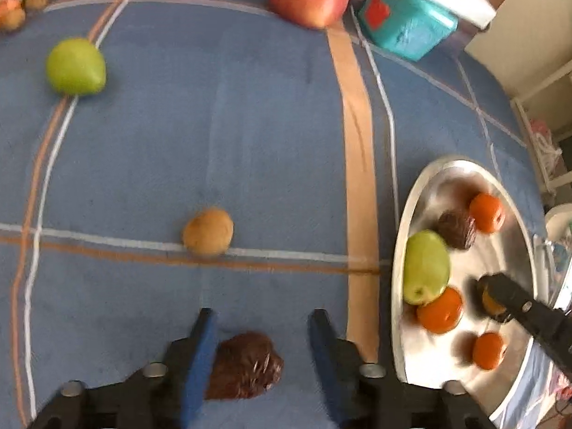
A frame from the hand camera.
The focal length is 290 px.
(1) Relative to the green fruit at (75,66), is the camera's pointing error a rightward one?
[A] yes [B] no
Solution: A
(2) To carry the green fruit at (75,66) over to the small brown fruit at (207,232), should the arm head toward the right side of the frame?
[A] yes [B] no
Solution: A
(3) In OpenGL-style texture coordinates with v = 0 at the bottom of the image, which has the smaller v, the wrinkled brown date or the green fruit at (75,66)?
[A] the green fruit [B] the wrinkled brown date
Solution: B
